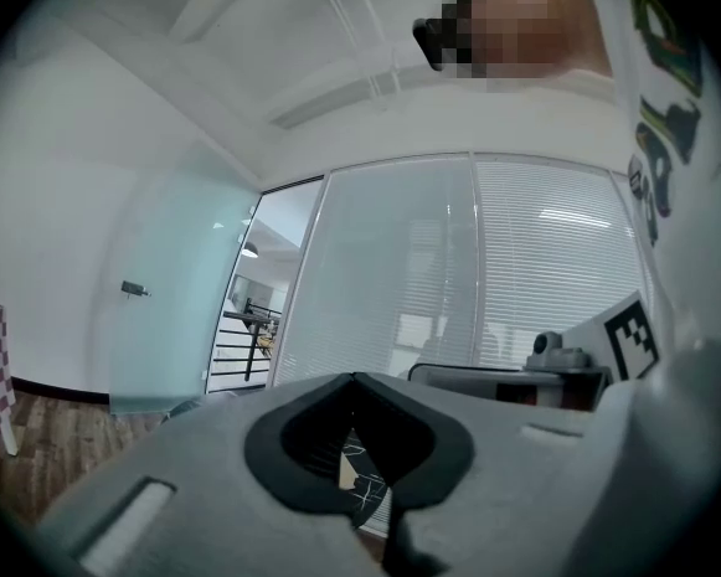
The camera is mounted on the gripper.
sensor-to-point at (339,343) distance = 100.4 centimeters
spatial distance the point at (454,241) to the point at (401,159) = 78.1 centimeters
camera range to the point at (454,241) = 92.0 centimeters
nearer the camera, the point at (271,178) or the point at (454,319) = the point at (454,319)
